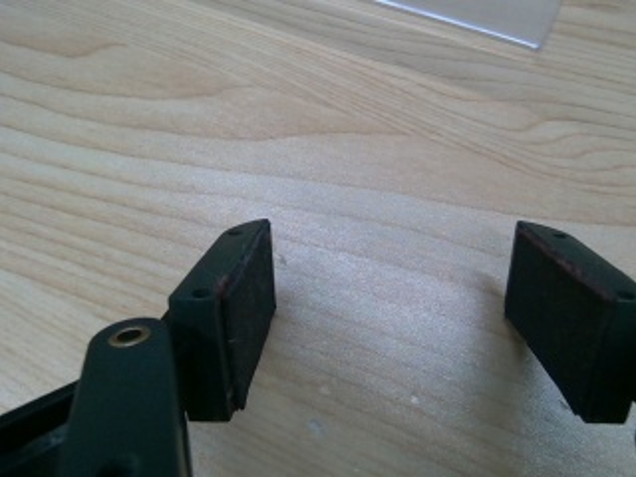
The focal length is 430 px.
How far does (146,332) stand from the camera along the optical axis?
0.063 m

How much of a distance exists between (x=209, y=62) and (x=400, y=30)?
0.070m

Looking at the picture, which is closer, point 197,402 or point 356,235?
point 197,402

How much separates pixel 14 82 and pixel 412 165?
13.8 centimetres

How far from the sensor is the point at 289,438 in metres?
0.093

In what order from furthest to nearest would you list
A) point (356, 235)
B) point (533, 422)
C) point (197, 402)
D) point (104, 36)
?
1. point (104, 36)
2. point (356, 235)
3. point (533, 422)
4. point (197, 402)

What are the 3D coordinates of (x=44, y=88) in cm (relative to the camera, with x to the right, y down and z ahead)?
(-9.2, -5.1, 15.2)

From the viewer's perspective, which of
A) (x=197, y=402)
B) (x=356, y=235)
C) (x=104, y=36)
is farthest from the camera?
(x=104, y=36)

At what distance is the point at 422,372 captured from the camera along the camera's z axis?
9.8 centimetres

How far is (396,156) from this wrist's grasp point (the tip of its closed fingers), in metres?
0.035

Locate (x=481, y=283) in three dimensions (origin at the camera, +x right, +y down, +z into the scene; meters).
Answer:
(0.042, 0.012, 0.107)

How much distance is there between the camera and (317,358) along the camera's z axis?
10.1 centimetres

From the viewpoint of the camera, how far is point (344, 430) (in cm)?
9.3

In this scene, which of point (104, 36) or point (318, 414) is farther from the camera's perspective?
point (104, 36)

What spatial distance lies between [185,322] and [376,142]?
88 mm

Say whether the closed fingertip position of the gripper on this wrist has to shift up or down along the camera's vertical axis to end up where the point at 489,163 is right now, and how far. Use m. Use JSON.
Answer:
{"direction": "up", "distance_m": 0.026}

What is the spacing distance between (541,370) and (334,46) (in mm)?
125

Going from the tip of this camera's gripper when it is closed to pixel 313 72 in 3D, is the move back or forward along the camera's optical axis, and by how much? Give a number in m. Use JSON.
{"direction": "forward", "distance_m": 0.039}

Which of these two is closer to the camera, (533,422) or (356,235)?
(533,422)

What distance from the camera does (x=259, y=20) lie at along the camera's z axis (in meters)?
0.164

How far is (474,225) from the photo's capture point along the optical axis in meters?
0.115

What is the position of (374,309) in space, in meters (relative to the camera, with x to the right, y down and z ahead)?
(0.014, 0.018, 0.106)

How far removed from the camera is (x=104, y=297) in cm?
11.3

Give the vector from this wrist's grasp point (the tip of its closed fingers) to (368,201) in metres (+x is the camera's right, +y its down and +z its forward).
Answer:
(-0.003, -0.014, 0.012)

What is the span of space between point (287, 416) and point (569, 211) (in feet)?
0.304

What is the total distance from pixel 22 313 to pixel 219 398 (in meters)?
0.074

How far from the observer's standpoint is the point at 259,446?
0.306ft
